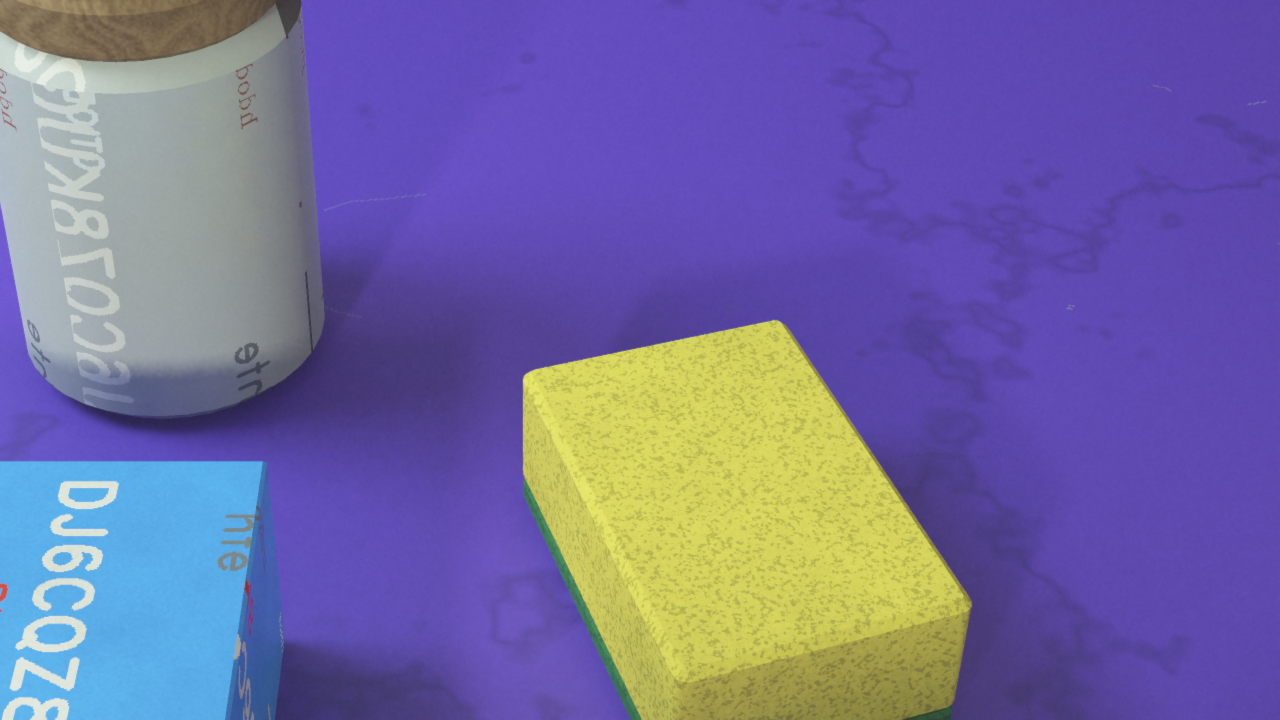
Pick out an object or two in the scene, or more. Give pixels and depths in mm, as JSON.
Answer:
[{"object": "sponge", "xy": [737, 537], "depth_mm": 465}]

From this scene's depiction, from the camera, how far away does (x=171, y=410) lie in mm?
539

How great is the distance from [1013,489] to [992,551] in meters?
0.024

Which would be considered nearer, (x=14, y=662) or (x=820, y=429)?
(x=14, y=662)

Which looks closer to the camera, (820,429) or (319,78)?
(820,429)

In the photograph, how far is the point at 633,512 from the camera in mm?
470

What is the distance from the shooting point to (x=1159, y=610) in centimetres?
50.7

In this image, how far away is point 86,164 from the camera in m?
0.493

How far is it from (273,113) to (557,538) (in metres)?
0.119

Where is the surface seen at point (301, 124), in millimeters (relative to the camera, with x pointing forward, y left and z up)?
(523, 82, 57)

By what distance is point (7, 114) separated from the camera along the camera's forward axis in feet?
1.626

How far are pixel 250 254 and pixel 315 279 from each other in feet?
0.115

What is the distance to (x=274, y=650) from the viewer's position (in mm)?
471

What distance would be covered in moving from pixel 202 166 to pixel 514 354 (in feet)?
0.358

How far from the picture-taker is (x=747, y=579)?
1.493ft

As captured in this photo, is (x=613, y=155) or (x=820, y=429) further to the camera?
(x=613, y=155)

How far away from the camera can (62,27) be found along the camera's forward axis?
47.5 cm

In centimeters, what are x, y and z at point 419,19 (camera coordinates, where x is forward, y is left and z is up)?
(70.6, 7.2, 11.1)
